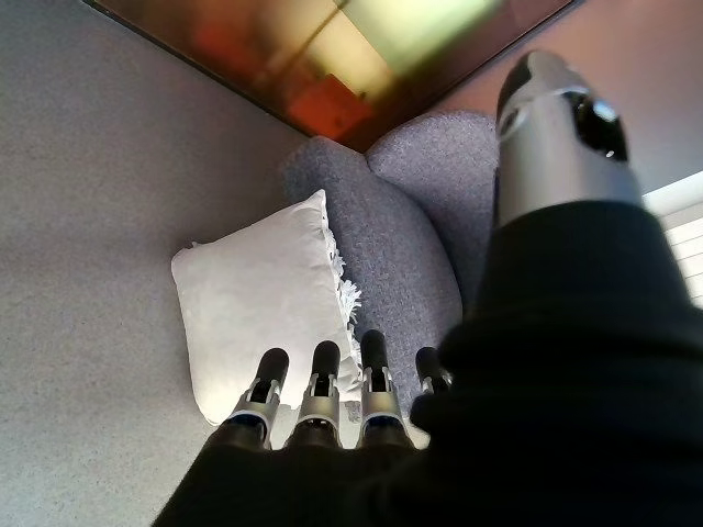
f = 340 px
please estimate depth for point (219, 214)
93.2 cm.
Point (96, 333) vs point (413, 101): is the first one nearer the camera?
Yep.
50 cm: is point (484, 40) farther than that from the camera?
Yep.
